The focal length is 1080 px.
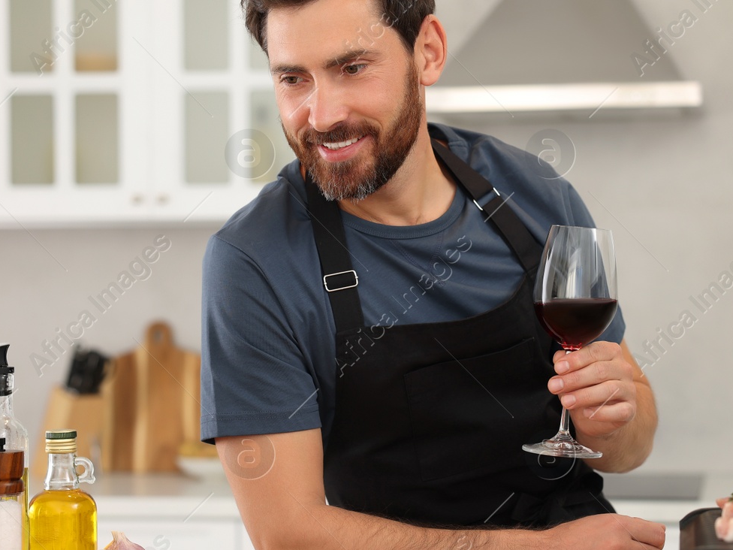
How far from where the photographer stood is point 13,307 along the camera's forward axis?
142 inches

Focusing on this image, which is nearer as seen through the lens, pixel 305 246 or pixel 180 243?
pixel 305 246

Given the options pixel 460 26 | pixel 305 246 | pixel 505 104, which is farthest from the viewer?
pixel 460 26

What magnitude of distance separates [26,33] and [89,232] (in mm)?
678

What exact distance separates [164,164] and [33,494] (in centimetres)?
99

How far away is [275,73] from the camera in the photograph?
5.32ft

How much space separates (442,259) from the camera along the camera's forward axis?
1770 millimetres

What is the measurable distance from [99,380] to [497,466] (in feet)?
6.53

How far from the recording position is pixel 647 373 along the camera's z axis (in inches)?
128

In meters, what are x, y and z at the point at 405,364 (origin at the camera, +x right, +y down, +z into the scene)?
(0.06, 0.14, 1.65)

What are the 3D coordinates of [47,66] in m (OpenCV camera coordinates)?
(-0.91, -0.60, 3.15)

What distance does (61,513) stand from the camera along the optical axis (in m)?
1.34

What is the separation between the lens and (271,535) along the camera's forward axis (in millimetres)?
1431

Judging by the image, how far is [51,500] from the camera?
52.8 inches

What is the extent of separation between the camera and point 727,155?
3236 mm

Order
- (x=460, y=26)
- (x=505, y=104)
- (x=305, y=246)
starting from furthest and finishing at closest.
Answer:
(x=460, y=26), (x=505, y=104), (x=305, y=246)

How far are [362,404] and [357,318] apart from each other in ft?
0.43

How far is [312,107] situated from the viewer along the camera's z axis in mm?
1599

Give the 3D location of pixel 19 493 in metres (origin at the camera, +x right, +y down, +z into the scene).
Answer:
(-0.39, 0.25, 1.24)

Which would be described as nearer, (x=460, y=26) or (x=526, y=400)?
(x=526, y=400)

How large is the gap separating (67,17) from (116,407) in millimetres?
1172

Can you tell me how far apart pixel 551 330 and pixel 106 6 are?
2199 millimetres

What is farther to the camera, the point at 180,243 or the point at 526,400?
the point at 180,243
